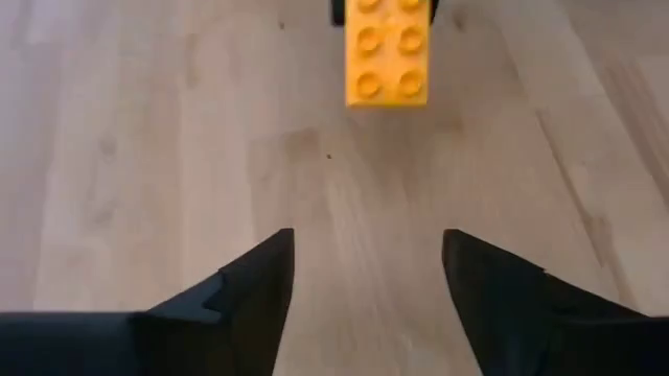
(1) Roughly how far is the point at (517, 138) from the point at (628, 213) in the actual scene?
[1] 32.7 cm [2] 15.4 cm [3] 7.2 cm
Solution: [3]
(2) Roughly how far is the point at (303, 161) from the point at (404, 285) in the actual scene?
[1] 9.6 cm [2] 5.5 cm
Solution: [1]
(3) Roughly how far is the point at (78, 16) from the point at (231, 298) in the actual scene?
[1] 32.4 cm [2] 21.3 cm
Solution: [1]
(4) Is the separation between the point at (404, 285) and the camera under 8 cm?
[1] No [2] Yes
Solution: [1]
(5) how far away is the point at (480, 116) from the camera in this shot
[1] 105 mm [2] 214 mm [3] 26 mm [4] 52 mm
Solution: [2]
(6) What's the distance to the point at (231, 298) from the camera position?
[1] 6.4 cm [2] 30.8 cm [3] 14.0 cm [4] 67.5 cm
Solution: [1]
